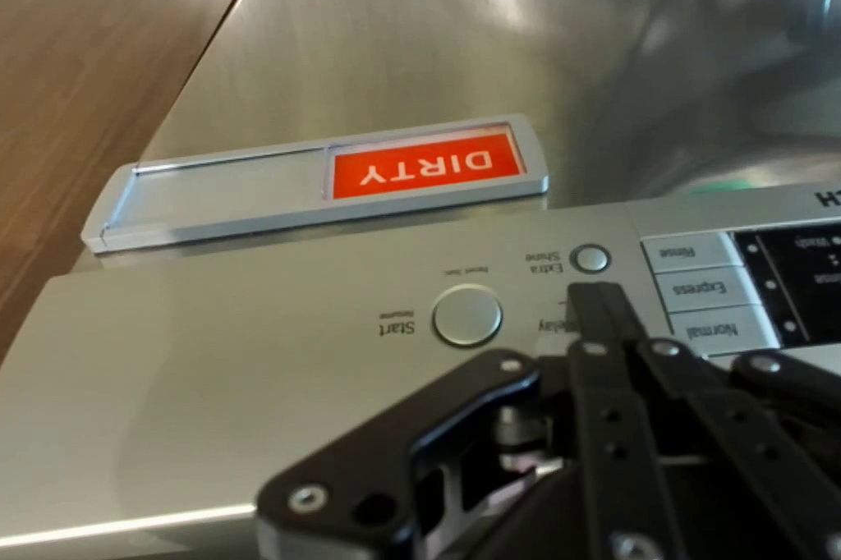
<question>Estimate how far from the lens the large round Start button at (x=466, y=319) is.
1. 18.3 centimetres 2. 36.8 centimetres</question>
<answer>1. 18.3 centimetres</answer>
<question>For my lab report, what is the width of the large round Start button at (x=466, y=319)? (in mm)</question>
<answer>21 millimetres.</answer>
